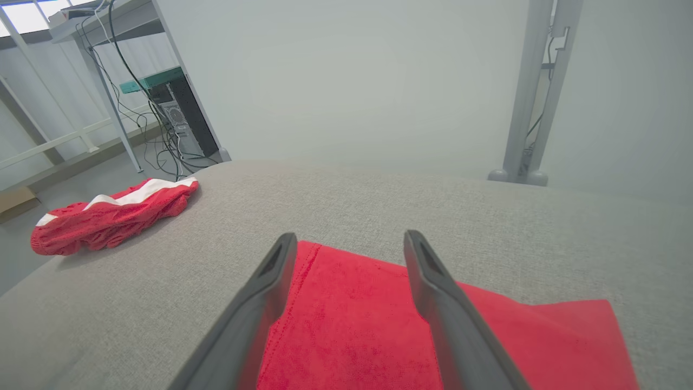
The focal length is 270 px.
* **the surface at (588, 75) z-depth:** 42.3 cm
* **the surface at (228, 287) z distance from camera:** 24.6 cm
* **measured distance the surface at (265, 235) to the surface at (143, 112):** 241.7 cm
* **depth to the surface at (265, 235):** 29.9 cm
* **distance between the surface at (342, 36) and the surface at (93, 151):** 242.4 cm
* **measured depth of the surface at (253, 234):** 30.6 cm
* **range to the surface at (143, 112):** 202.9 cm
